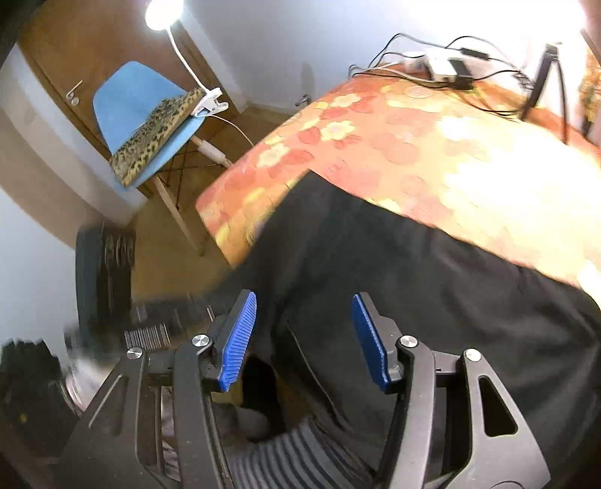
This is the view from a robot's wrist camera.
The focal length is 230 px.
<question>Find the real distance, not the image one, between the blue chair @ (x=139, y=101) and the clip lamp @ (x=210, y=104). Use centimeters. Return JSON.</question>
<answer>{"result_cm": 43.3}</answer>
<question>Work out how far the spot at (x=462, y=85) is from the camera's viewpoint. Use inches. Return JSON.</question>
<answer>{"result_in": 12.4}</answer>
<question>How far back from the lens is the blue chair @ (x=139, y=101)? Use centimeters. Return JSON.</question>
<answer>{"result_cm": 63.9}</answer>
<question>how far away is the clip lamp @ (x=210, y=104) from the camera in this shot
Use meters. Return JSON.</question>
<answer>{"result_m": 0.553}</answer>
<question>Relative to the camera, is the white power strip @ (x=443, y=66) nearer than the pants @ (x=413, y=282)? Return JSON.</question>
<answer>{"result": false}</answer>
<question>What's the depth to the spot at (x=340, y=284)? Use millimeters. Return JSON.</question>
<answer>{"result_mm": 226}</answer>
